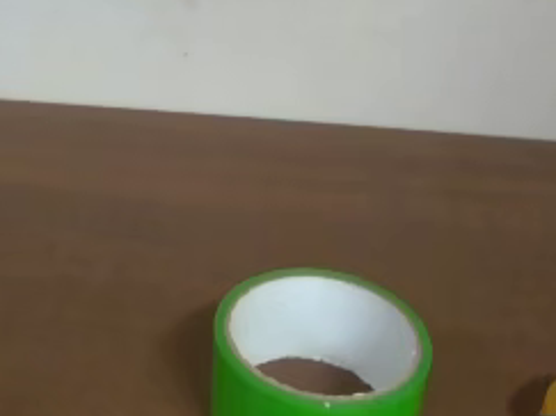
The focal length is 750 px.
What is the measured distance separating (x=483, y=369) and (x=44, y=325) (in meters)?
0.22

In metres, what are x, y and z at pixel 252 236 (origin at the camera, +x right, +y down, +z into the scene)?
(-0.018, 0.018, 0.472)

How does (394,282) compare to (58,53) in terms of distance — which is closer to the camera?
(394,282)

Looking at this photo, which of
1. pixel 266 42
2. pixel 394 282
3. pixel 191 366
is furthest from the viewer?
pixel 266 42

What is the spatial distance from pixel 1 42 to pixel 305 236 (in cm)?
32.6

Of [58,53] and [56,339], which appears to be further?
[58,53]

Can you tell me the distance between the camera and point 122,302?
40.1 centimetres

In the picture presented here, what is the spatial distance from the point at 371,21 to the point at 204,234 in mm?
240

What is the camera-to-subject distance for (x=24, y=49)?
610 millimetres

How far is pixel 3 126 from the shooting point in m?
0.58

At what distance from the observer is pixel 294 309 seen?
14.15 inches

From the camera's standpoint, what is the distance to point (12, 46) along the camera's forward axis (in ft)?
2.00

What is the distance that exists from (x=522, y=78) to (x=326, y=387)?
1.185ft

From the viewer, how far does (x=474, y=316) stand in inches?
16.57

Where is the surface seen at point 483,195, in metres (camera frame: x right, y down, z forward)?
(0.141, -0.009, 0.546)

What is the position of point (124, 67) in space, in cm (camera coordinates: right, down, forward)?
(-13.1, -12.0, 61.8)

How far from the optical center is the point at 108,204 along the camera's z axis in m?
0.49

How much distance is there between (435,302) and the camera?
428 millimetres

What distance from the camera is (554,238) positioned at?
503 millimetres

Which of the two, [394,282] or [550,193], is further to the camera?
[550,193]

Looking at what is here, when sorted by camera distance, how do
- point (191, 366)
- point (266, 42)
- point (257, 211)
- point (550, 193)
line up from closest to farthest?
point (191, 366) → point (257, 211) → point (550, 193) → point (266, 42)

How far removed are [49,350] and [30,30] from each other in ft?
1.12

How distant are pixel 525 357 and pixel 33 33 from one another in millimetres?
448
